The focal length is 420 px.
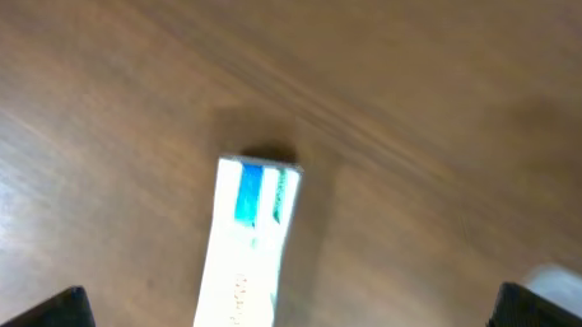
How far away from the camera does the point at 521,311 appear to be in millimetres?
83

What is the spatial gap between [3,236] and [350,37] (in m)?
0.28

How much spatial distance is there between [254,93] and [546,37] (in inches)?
7.84

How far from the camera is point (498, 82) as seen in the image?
0.27 m

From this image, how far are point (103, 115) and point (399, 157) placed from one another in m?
0.20

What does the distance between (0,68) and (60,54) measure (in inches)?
1.65

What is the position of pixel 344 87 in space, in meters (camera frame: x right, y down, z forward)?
(0.036, -0.051, 0.275)

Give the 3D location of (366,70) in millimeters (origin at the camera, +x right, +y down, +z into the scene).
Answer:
(50, -62, 274)

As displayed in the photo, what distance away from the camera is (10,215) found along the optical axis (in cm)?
28.6

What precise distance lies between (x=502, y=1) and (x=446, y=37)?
44 millimetres

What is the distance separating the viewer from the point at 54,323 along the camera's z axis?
0.264ft

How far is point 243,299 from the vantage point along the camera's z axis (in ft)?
0.84

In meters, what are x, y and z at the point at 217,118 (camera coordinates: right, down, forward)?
(-0.049, -0.030, 0.278)

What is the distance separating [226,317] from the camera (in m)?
0.26

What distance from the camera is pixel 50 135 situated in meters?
0.28

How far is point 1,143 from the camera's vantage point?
0.28 meters

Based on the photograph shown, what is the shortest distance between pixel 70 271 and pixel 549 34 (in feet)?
1.20

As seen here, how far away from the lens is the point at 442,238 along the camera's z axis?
28.3cm
